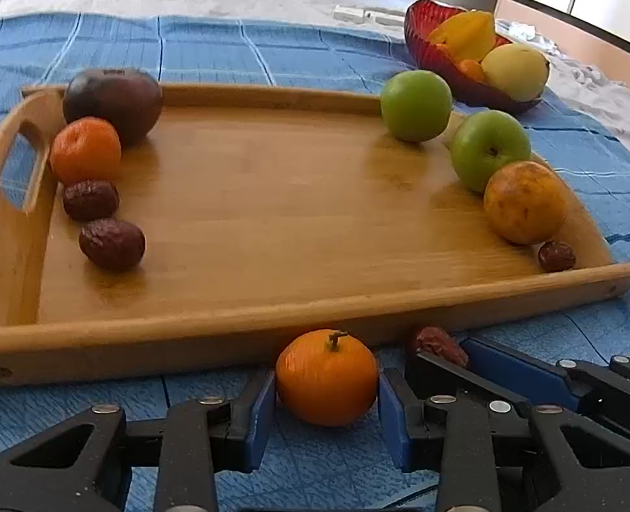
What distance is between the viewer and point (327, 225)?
25.6 cm

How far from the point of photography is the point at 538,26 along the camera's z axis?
138.9cm

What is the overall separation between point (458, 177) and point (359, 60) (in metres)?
0.294

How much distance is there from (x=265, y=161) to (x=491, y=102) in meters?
0.359

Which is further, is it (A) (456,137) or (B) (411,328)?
(A) (456,137)

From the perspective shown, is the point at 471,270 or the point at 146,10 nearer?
the point at 471,270

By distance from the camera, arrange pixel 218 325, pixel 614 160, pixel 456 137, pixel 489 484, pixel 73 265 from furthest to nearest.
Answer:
pixel 614 160 > pixel 456 137 > pixel 73 265 > pixel 218 325 > pixel 489 484

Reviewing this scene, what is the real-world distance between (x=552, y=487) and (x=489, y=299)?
0.144 metres

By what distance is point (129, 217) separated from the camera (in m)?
0.227

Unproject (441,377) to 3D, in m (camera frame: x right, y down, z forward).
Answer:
(0.045, 0.043, 0.166)

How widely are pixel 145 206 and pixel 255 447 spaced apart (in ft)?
0.563

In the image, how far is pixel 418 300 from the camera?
191mm

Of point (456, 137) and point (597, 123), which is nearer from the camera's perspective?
point (456, 137)

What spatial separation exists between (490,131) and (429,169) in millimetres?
56

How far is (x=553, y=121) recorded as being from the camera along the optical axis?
0.554 meters

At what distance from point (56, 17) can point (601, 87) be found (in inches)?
42.77

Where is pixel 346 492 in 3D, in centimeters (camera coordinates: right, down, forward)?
(1.0, 7.7, 14.4)

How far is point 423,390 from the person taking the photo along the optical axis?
0.567 feet

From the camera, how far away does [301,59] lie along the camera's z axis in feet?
1.715

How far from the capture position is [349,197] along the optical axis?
0.926 ft

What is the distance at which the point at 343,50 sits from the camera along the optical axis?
585 millimetres

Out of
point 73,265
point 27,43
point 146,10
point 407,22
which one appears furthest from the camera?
point 146,10

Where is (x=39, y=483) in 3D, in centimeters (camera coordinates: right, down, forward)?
(-4.4, 3.6, 6.2)
